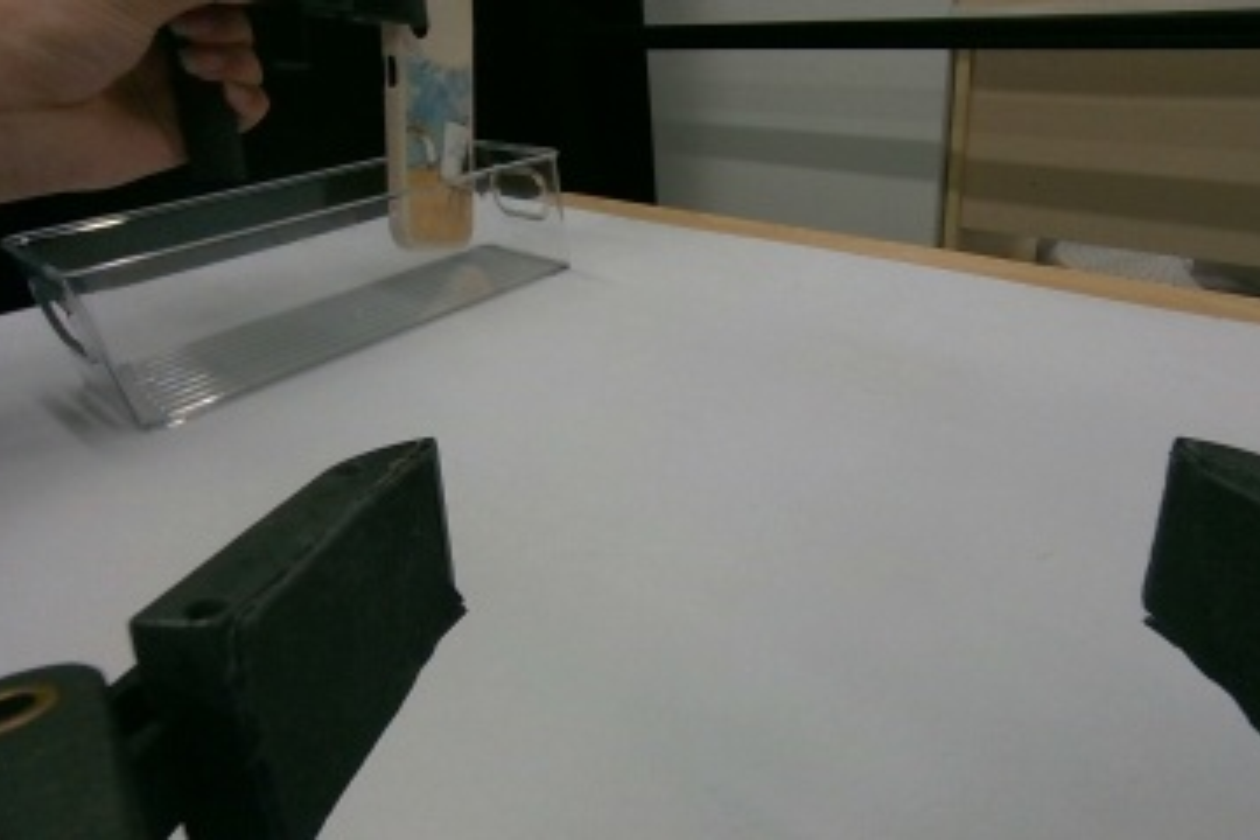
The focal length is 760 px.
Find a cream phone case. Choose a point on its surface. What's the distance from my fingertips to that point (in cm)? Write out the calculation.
Where the fingertips would meet: pixel (789, 464), depth ≈ 11.2 cm
Cream phone case: pixel (428, 61), depth ≈ 43.8 cm
Forward = object depth − fingertip depth = 43.8 − 11.2 = 32.6 cm
Right of the fingertips ≈ -18.3 cm
Down from the fingertips ≈ -21.4 cm
Straight-line distance = √(forward² + right² + down²) = √(32.6² + (-18.3)² + (-21.4)²) = 43.1 cm
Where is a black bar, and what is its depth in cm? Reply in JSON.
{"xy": [796, 36], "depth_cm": 121.6}
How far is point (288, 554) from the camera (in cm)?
6.4
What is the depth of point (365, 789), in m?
0.178
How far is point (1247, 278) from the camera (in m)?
1.599
